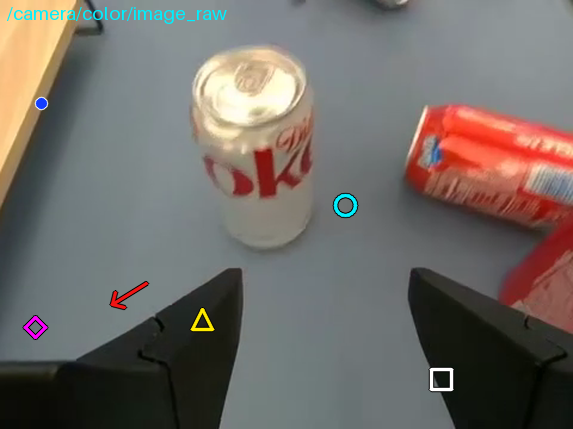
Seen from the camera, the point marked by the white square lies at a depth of 3 inches.
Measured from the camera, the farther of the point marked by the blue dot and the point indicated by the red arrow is the point marked by the blue dot.
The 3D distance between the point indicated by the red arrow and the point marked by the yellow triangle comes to 8 inches.
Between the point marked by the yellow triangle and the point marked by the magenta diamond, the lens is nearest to the point marked by the yellow triangle.
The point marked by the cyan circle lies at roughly 11 inches from the camera.
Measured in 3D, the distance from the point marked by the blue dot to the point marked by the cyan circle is 10 inches.
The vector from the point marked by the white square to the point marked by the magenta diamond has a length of 10 inches.
